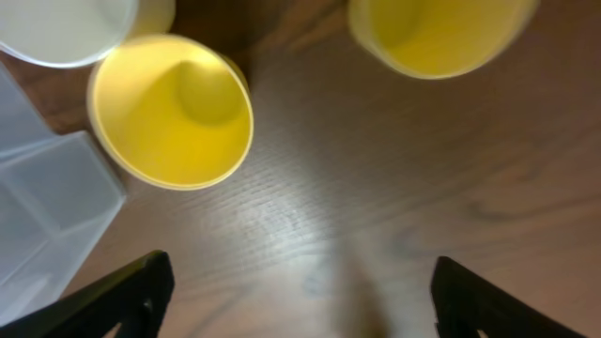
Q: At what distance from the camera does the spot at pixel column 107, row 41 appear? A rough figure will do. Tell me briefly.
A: Around 14 centimeters.
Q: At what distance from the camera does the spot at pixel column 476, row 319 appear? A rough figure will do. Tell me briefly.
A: Around 7 centimeters.
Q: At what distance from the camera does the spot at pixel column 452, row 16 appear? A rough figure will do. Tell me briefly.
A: Around 19 centimeters.
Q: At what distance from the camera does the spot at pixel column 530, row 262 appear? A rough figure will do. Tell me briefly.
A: Around 30 centimeters.
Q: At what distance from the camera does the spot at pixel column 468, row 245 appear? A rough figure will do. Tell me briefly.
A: Around 29 centimeters.
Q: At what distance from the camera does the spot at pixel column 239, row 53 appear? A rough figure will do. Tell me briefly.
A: Around 22 centimeters.
